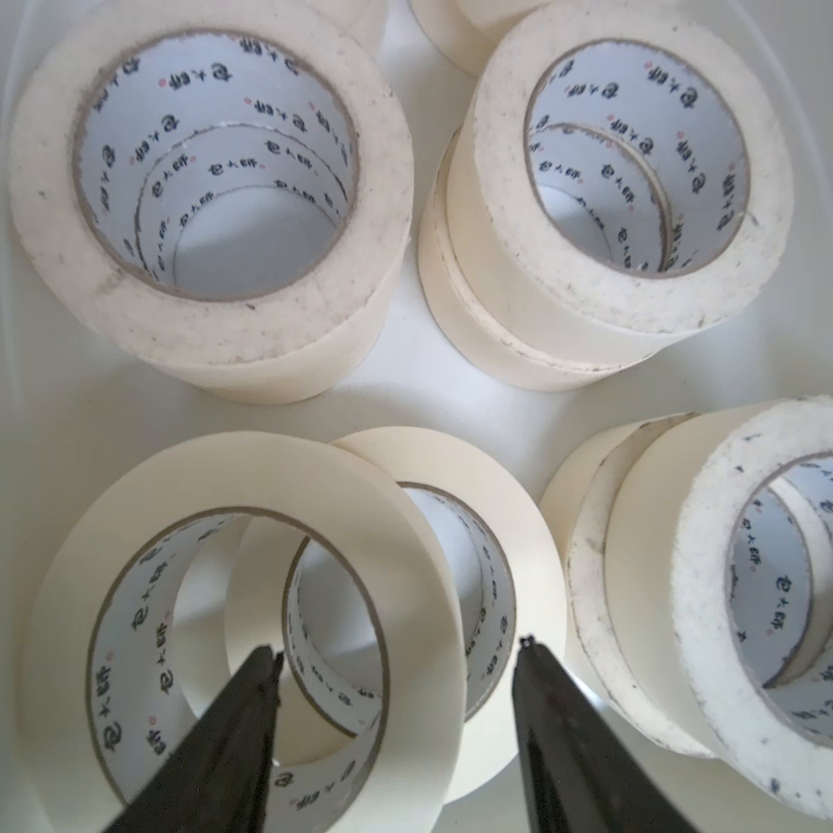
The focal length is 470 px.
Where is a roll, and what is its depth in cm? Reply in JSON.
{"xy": [191, 108], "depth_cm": 16.3}
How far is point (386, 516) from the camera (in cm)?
11.9
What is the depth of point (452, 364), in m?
0.21
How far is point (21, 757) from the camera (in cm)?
11.9
